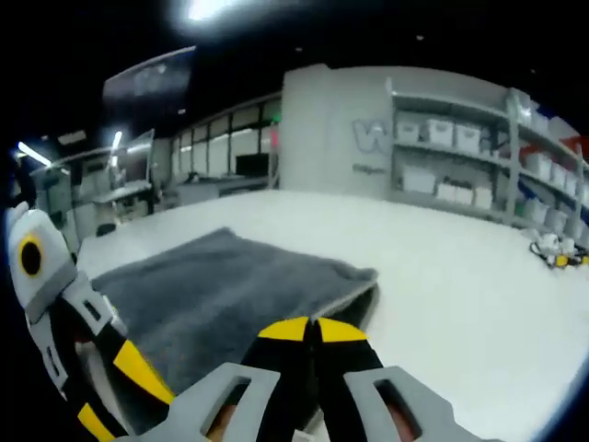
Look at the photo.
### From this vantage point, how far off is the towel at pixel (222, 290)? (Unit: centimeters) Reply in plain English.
The towel at pixel (222, 290) is at a depth of 23 cm.

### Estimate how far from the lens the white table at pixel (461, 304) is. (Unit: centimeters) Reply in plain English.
The distance between the lens and the white table at pixel (461, 304) is 20 cm.

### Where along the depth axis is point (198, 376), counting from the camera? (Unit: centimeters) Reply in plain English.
From the lens, point (198, 376) is about 10 cm away.

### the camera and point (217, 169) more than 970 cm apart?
No

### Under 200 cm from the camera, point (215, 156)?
No

